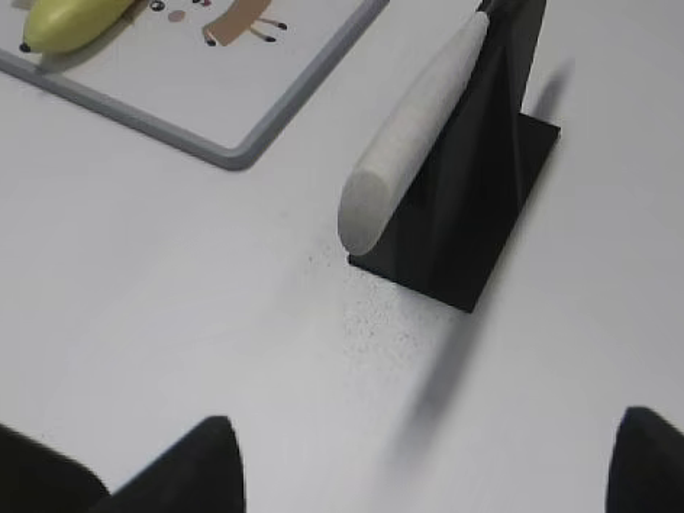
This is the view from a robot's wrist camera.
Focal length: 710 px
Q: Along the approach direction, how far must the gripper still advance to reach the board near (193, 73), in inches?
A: 15.6 in forward.
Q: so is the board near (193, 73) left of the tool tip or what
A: yes
